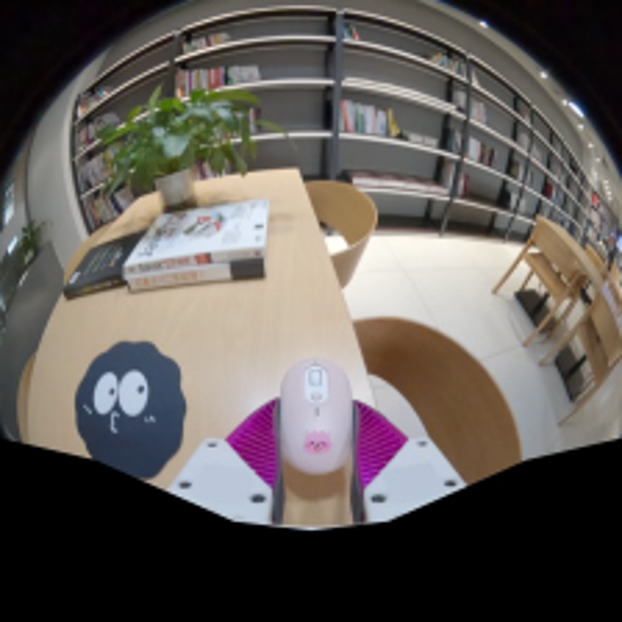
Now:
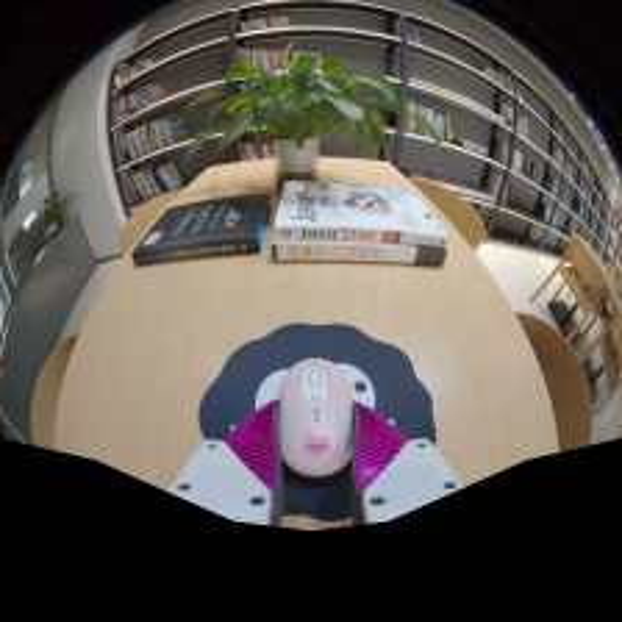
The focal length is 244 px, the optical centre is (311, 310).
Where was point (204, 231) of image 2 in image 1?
[98, 270]
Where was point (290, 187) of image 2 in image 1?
[156, 222]
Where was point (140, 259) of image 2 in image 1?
[67, 295]
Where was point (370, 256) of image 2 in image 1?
[190, 279]
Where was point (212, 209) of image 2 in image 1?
[110, 249]
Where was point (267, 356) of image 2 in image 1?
[104, 363]
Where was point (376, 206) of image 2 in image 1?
[209, 229]
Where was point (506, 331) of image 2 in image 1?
[321, 343]
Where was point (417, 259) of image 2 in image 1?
[233, 274]
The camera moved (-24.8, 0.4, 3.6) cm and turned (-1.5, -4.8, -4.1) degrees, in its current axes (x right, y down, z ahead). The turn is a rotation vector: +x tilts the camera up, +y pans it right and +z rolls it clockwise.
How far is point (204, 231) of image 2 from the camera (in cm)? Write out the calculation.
In image 1: (98, 270)
Lens distortion: too large to triangulate
Depth by eye: about 36.2 cm
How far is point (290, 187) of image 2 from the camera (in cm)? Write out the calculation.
In image 1: (156, 222)
Lens distortion: too large to triangulate
Depth by eye: about 41.7 cm
